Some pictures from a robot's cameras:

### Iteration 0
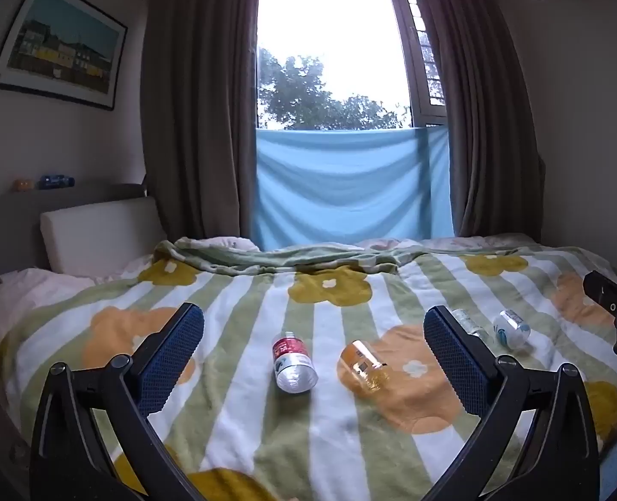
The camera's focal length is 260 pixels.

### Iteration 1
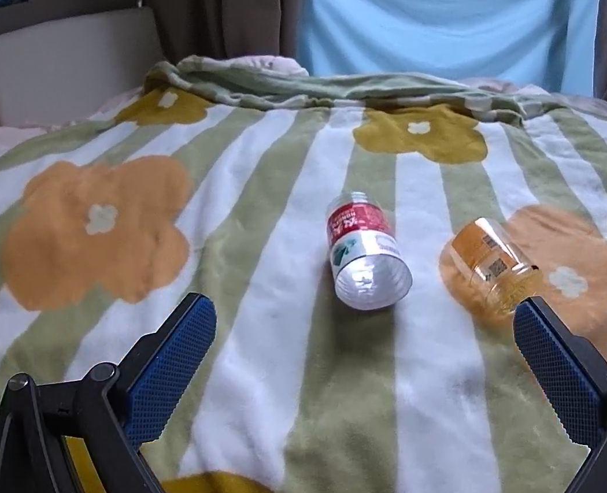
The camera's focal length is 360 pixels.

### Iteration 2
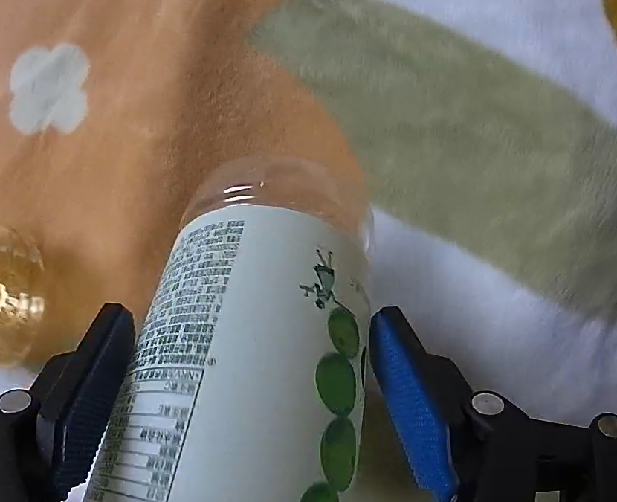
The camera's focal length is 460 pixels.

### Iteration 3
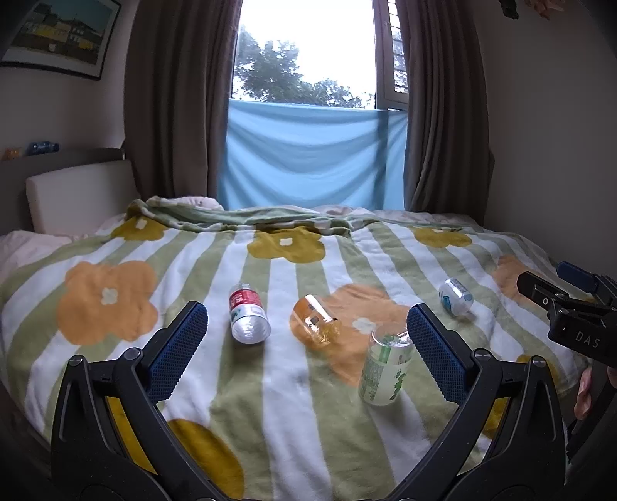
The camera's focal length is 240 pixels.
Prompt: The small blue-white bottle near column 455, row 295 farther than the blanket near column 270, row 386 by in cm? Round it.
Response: The small blue-white bottle near column 455, row 295 is 14 cm farther back.

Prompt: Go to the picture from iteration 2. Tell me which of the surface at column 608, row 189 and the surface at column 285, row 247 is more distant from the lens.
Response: The surface at column 608, row 189 is further away.

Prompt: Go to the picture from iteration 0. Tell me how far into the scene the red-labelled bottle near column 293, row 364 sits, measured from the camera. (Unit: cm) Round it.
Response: 38 cm from the camera.

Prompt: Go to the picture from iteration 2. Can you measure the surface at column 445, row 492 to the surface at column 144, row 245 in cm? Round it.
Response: ~14 cm

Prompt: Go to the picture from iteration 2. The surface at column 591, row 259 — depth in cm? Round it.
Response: 16 cm or so.

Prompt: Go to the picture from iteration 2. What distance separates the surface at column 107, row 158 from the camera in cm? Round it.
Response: The surface at column 107, row 158 sits about 17 cm away.

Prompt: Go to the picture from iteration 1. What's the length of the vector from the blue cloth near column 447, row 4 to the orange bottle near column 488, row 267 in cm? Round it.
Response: roughly 104 cm

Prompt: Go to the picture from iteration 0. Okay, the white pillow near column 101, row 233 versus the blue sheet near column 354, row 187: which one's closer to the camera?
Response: The white pillow, I think.

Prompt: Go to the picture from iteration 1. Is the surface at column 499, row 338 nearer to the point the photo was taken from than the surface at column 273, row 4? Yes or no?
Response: yes

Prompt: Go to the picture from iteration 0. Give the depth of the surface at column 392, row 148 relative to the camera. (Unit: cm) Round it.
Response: Roughly 126 cm from the viewpoint.

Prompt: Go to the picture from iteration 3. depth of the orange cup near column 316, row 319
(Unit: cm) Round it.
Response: Roughly 38 cm.

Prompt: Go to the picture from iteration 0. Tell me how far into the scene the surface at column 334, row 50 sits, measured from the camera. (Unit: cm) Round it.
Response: The depth is 117 cm.

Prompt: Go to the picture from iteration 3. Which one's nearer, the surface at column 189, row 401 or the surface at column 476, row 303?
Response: I'd say the surface at column 189, row 401.

